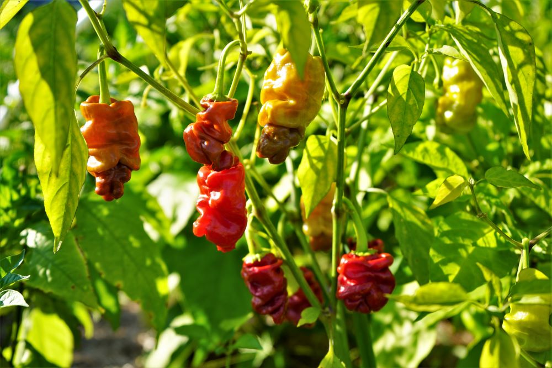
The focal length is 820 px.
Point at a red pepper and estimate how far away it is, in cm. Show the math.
Position in the image: (110, 144)
Endpoints: (111, 99), (115, 198)
Size in the image = √((115 - 111)² + (198 - 99)²) = 99 px
Real size ≈ 6.5 cm
Depth = focal length × real size / size in the image = 820 × 6.5 / 99 = 53.8 cm
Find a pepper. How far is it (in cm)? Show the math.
Position in the image: (287, 104)
Endpoints: (271, 162), (308, 54)
Size in the image = √((308 - 271)² + (162 - 54)²) = 114 px
Real size ≈ 7.3 cm
Depth = focal length × real size / size in the image = 820 × 7.3 / 114 = 52.5 cm
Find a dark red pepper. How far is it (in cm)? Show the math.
Position in the image: (221, 205)
Endpoints: (221, 251), (222, 170)
Size in the image = √((222 - 221)² + (251 - 170)²) = 81 px
Real size ≈ 5.3 cm
Depth = focal length × real size / size in the image = 820 × 5.3 / 81 = 53.7 cm
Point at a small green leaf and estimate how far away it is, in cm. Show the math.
Position in the image: (517, 71)
Endpoints: (507, 17), (529, 158)
Size in the image = √((529 - 507)² + (158 - 17)²) = 143 px
Real size ≈ 8.7 cm
Depth = focal length × real size / size in the image = 820 × 8.7 / 143 = 49.9 cm
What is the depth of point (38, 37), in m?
0.42
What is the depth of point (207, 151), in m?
0.50
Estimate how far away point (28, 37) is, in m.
0.42
